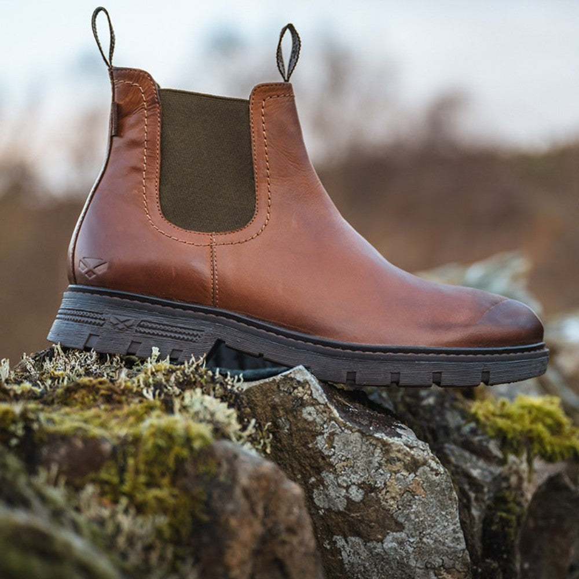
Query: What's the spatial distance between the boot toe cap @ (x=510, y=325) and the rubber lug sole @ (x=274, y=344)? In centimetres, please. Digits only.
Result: 14.8
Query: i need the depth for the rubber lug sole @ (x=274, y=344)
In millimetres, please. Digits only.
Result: 603
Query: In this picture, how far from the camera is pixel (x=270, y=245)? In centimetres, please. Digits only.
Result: 60.7
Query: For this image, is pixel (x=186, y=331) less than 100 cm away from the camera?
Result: yes
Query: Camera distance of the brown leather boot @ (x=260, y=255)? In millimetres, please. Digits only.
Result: 605
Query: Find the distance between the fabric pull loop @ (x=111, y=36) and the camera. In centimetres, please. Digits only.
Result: 61.1
